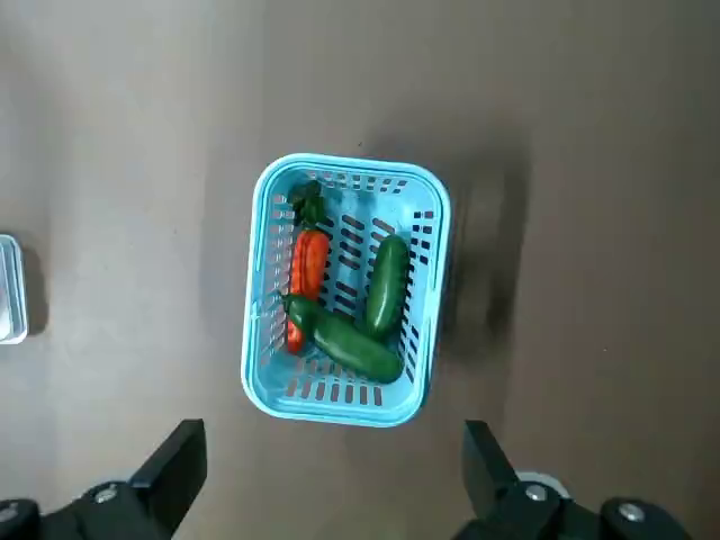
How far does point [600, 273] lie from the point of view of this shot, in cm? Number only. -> 59.9
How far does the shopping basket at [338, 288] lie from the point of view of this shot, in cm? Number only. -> 59.8
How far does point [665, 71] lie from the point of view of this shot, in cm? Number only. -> 56.5
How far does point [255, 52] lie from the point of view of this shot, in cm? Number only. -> 55.9
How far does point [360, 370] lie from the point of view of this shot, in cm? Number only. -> 53.2
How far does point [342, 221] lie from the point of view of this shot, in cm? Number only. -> 58.6
